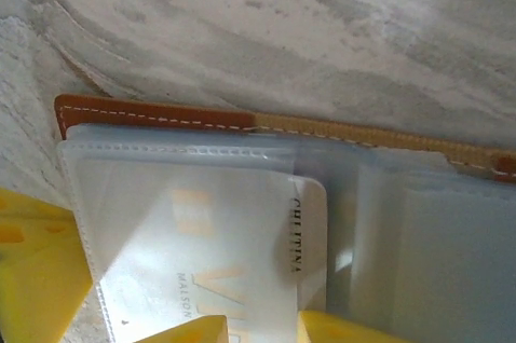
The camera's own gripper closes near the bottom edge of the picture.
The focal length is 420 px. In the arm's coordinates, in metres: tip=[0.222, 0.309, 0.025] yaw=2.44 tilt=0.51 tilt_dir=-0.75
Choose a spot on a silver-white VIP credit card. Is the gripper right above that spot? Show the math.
Silver-white VIP credit card: at (188, 242)
Where the gripper would land: (282, 305)
Offset right in the picture ≈ -0.025 m
Offset up in the picture ≈ 0.011 m
Picture right, in the arm's axes = (cos(yaw), sin(yaw)) = (cos(2.44), sin(2.44)) = (-0.764, 0.645)
Picture up, in the arm's axes = (-sin(yaw), cos(yaw)) = (-0.645, -0.764)
Move = offset right × picture right + offset up × picture up = -0.025 × (-0.764, 0.645) + 0.011 × (-0.645, -0.764) = (0.012, -0.025) m
Goal = tip + move = (0.222, 0.309) + (0.012, -0.025) = (0.234, 0.284) m
Distance to move = √(0.012² + (-0.025)²) = 0.028 m
Lined up (within 0.02 m)? 0.028 ≥ 0.02, so no
